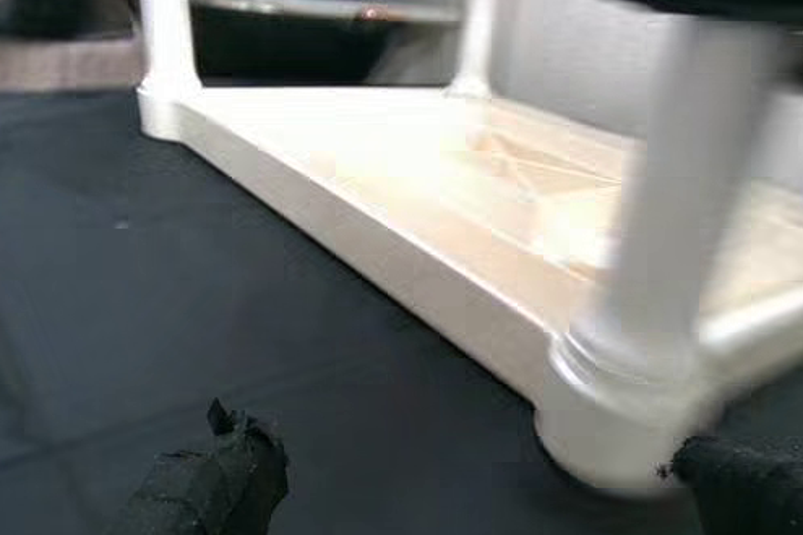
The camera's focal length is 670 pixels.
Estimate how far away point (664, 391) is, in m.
0.20
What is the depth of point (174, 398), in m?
0.23
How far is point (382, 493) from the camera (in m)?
0.20
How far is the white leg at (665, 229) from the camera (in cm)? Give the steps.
True size ≈ 13.5 cm
Edge pixels: (601, 488), (718, 22)
Size in pixels = √((718 − 601)² + (488 − 22)²) = 480 px
Distance = focal length × true size / size in pixels = 670 × 13.5 / 480 = 18.8 cm
